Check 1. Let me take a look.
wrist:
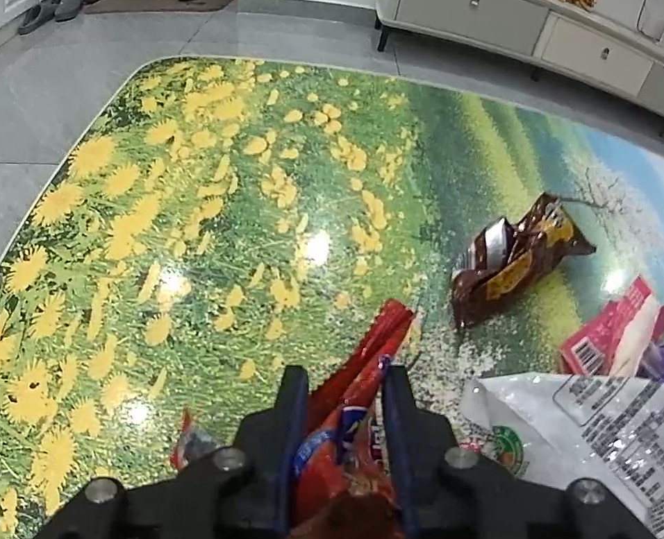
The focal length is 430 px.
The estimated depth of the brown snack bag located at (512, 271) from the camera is 18cm.
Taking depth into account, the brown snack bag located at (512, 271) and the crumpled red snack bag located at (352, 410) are 12cm apart.
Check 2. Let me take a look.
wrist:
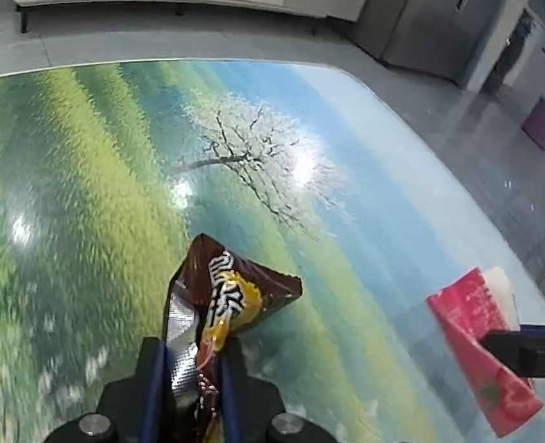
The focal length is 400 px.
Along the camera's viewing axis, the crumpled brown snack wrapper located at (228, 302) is 12cm out.
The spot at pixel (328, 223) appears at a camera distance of 23cm.
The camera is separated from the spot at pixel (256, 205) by 22cm.
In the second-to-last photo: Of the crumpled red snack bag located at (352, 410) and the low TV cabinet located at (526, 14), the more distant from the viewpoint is the low TV cabinet.
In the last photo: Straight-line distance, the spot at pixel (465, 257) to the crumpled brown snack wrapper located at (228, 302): 21cm.
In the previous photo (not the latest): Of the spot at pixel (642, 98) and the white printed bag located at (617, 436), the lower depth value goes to the white printed bag located at (617, 436).
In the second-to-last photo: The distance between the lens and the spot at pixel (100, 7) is 165cm.
